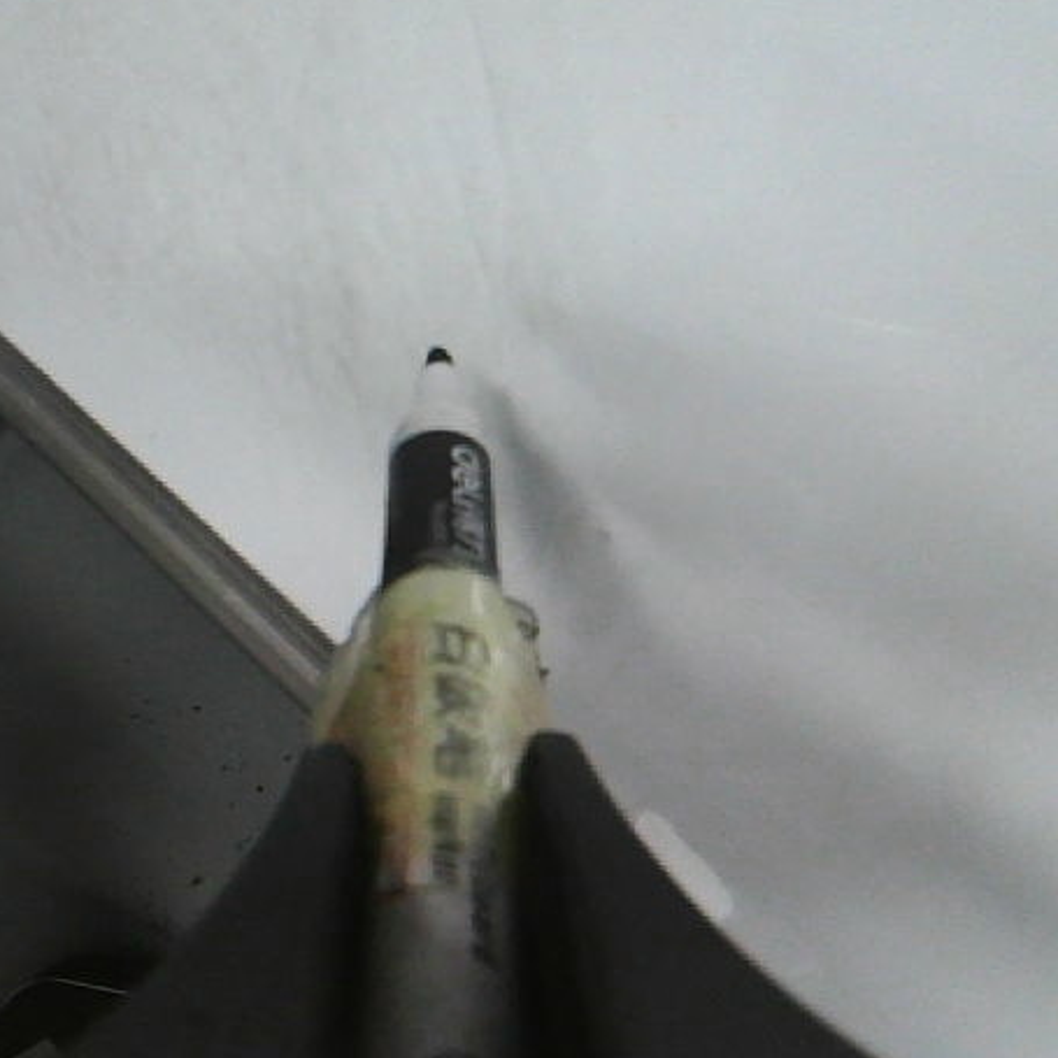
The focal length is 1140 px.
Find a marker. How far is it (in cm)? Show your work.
Position in the image: (435, 698)
Edges: (317, 724), (545, 724)
Size in pixels = 545 − 317 = 228 px
Physical size ≈ 2.4 cm
Depth = focal length × physical size / size in pixels = 1140 × 2.4 / 228 = 12.0 cm
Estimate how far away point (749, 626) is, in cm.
19.2
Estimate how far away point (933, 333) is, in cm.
15.9
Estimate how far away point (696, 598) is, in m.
0.197
